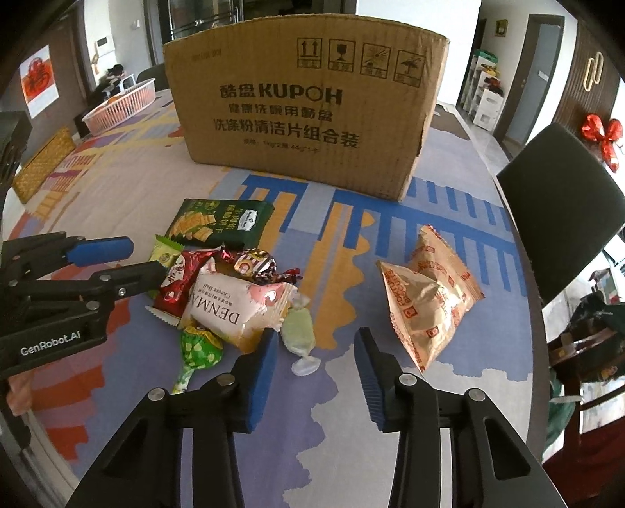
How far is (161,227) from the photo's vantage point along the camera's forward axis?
183mm

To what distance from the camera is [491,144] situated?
203.1 centimetres

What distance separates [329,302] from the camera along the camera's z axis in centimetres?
15.1

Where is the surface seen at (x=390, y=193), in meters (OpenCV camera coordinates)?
(0.064, -0.065, 0.193)

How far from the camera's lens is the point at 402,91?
0.114 m

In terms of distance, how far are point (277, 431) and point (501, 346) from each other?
161 millimetres

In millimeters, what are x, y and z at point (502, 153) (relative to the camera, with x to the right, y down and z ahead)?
(2170, -1349, 1939)

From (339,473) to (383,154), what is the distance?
0.211 m

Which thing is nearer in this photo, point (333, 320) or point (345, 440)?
point (345, 440)

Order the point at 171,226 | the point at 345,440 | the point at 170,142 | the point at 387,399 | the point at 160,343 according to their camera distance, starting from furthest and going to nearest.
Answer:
the point at 170,142 > the point at 171,226 > the point at 160,343 > the point at 345,440 > the point at 387,399

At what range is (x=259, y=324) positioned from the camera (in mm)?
117

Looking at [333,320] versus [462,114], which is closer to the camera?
[333,320]

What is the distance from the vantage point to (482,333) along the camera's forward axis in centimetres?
13.8

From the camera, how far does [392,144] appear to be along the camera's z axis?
0.498ft

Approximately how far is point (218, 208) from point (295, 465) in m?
0.188

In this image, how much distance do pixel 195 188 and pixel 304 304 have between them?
165 millimetres

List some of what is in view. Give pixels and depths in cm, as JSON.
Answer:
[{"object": "green lollipop", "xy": [199, 346], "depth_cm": 11.1}, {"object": "white DENMA cheese-ball bag", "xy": [238, 305], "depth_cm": 11.9}, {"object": "pale green candy", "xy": [299, 332], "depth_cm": 12.8}, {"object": "dark green cracker pack", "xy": [219, 222], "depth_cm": 17.1}, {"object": "cardboard box", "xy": [309, 101], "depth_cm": 14.2}, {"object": "foil-wrapped sweet", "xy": [254, 265], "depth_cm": 14.4}]

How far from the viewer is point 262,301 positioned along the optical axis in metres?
0.123
